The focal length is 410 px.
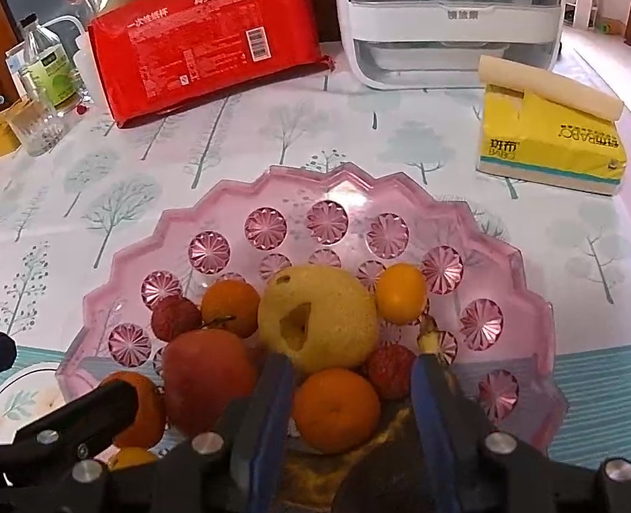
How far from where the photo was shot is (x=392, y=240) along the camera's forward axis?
0.261 meters

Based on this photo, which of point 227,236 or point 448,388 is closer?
point 448,388

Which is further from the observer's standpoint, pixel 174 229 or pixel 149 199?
pixel 149 199

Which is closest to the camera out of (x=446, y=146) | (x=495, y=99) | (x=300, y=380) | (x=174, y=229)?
(x=300, y=380)

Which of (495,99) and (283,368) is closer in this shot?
(283,368)

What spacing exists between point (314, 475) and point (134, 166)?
39.6 centimetres

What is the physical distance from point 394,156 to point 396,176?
13.0 centimetres

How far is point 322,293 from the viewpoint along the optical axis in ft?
0.719

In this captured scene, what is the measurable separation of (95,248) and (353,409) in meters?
0.308

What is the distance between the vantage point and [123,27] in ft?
1.353

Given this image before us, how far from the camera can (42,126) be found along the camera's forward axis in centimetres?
50.7

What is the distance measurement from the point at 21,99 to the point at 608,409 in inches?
39.08

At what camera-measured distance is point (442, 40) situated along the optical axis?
0.371 metres

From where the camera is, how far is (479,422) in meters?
0.085

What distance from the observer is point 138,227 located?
374 millimetres

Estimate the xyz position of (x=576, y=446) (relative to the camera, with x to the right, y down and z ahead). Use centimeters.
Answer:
(15.5, 11.6, 19.2)

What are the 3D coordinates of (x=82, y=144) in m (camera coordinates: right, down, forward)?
(-0.341, -0.160, 0.511)

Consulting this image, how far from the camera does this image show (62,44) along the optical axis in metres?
0.545

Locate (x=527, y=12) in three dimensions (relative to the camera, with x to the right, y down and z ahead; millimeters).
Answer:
(213, -256, 329)

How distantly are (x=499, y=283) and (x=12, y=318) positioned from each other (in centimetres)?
43.4

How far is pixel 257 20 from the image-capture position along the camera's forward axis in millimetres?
436

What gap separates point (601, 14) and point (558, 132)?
10.306 feet

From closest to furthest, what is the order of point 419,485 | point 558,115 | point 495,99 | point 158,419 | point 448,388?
point 448,388 → point 419,485 → point 158,419 → point 558,115 → point 495,99
